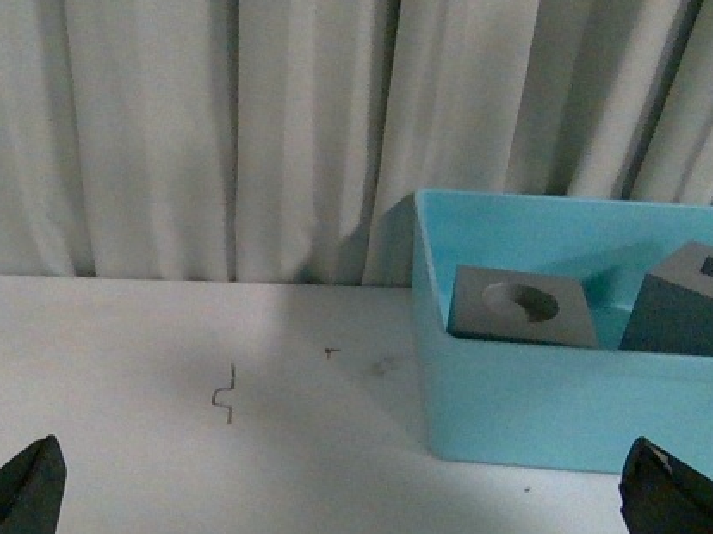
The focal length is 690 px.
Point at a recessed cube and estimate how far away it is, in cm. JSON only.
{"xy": [517, 307], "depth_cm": 48.7}
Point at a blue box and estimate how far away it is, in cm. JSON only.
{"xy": [510, 419], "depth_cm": 43.8}
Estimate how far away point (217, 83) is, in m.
0.560
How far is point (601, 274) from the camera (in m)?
0.620
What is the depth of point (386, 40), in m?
0.534
